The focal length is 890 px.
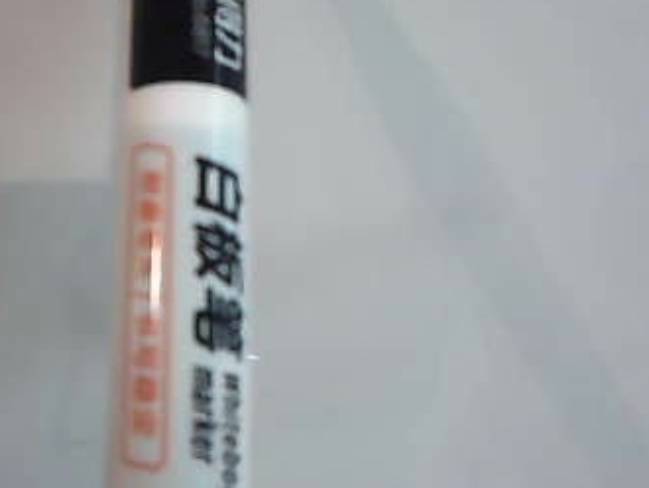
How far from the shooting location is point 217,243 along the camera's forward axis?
9.7 cm

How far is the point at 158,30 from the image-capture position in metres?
0.102

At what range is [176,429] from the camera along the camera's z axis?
9.0 centimetres

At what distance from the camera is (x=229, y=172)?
102 millimetres

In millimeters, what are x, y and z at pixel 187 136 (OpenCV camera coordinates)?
(-15, -12, 99)

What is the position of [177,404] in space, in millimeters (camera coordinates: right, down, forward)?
(-15, 16, 90)

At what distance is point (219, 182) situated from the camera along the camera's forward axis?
100 mm

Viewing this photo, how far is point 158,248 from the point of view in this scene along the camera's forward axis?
0.308 ft

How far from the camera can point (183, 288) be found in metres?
0.094

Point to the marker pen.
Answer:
(179, 229)

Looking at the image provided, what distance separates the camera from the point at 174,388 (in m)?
0.090

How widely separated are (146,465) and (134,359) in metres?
0.010
